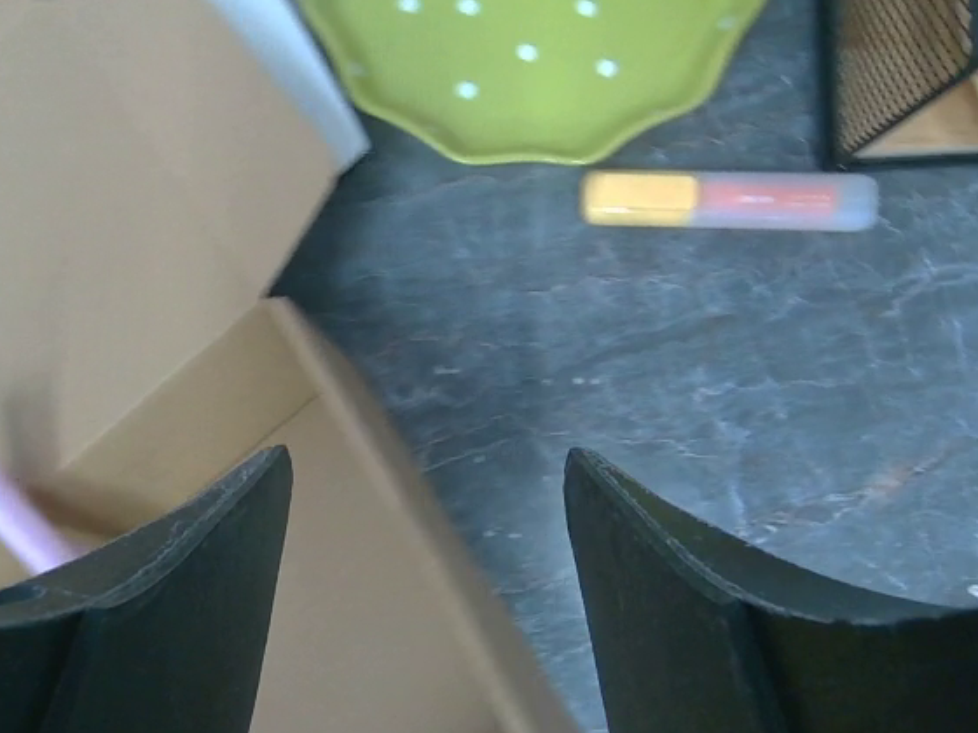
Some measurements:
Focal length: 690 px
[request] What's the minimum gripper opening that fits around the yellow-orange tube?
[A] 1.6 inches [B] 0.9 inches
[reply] [B]
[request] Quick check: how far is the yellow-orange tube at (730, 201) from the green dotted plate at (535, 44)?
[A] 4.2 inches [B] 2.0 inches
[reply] [A]
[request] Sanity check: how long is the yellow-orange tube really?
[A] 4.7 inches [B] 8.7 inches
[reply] [A]
